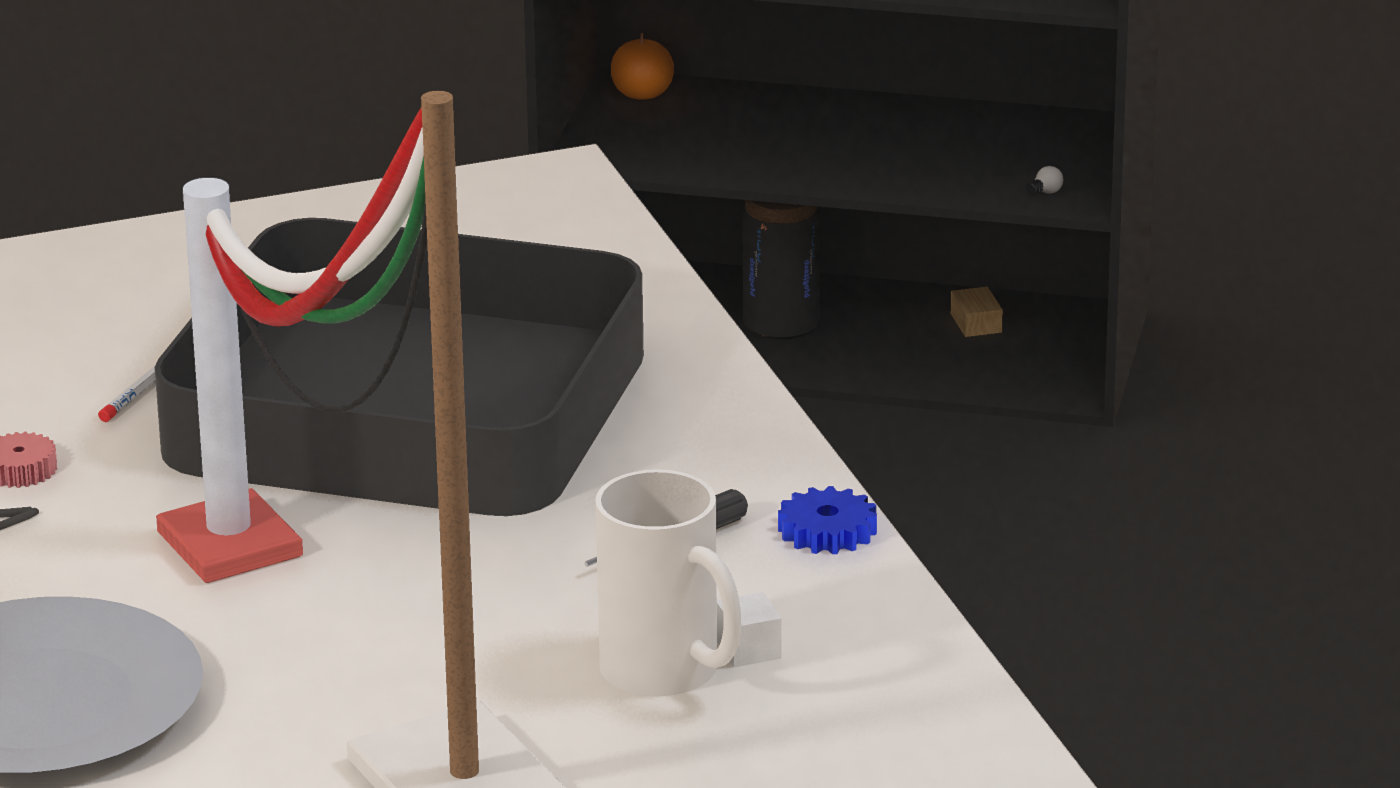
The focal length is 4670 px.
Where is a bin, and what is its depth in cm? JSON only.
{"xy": [518, 369], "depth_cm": 298.2}
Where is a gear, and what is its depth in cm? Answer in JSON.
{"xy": [26, 459], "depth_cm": 286.2}
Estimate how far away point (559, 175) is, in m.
3.24
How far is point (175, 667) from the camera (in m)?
2.65
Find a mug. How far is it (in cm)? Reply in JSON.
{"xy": [661, 584], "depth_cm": 260.9}
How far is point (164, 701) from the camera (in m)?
2.62
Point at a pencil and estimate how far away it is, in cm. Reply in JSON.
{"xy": [127, 396], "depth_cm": 294.7}
